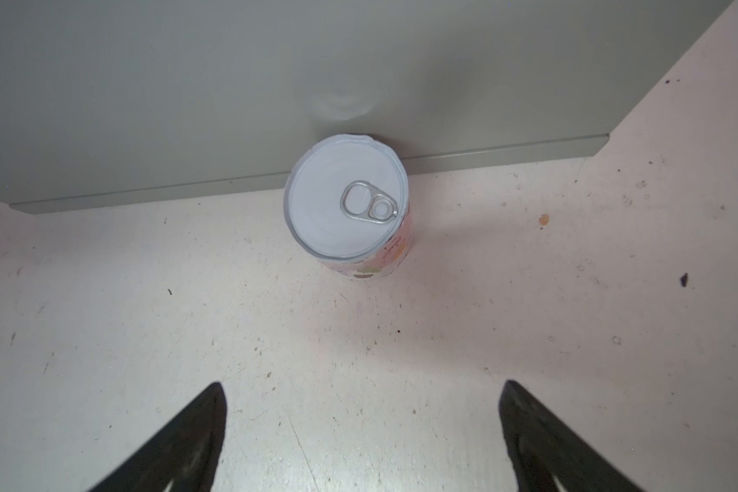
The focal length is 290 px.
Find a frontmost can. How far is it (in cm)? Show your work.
Position in the image: (347, 186)
Opposite edges: (284, 207), (409, 207)
Span in pixels = 409 − 284 = 125 px
Actual span ≈ 7.3 cm
Distance from the camera = focal length × actual span ÷ span in pixels = 290 × 7.3 ÷ 125 = 16.9 cm
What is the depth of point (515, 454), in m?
0.086
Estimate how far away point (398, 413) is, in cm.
18.4
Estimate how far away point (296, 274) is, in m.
0.226
